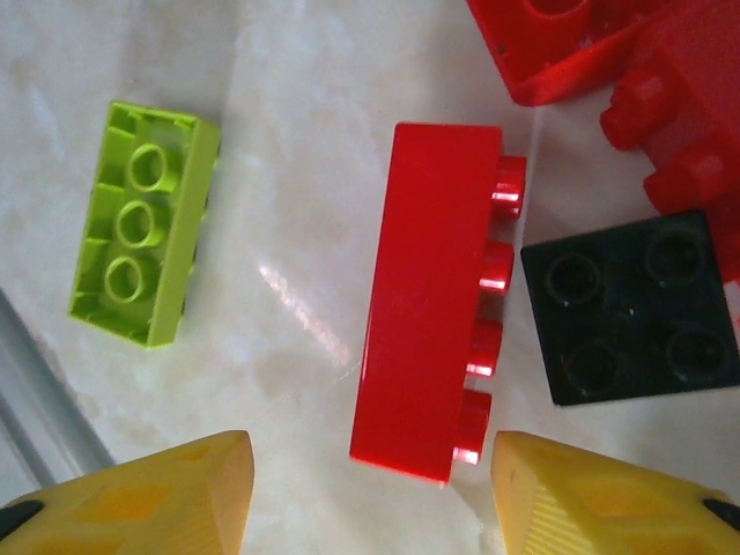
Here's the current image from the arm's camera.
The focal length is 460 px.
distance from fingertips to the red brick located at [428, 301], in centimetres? 3.6 centimetres
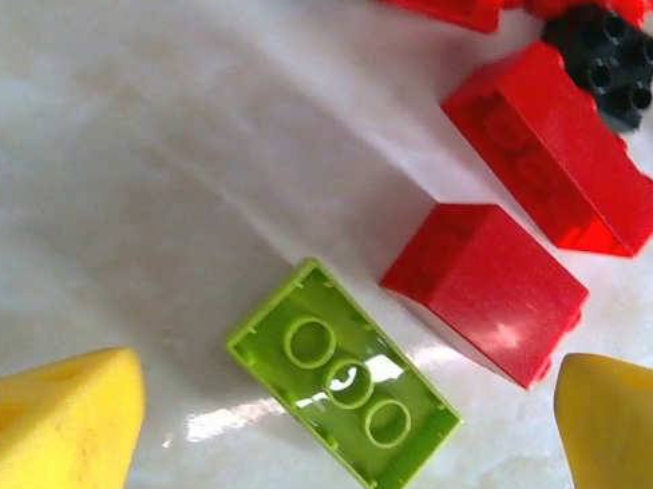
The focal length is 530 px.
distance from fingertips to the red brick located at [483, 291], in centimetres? 5.0 centimetres
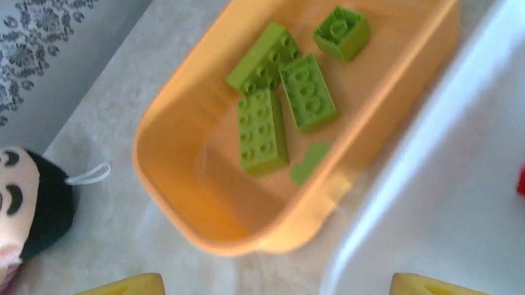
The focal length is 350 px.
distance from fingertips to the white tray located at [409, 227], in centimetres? 12.5 centimetres
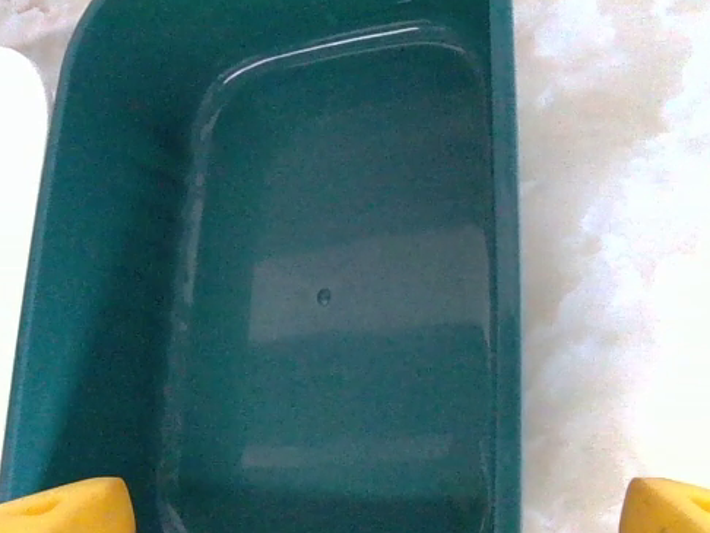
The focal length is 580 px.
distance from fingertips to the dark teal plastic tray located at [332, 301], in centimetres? 13.1 centimetres
